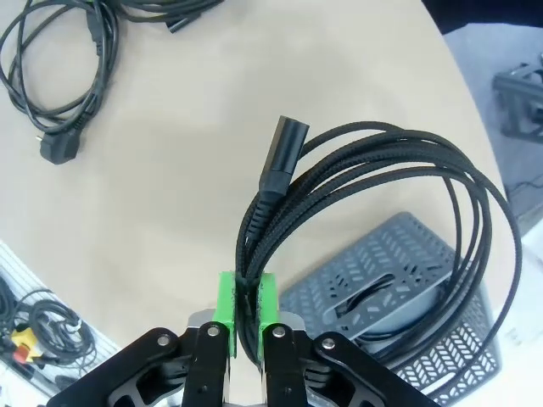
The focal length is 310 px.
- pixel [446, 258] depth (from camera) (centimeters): 24
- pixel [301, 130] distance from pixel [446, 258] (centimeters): 20
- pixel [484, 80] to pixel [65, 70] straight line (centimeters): 149
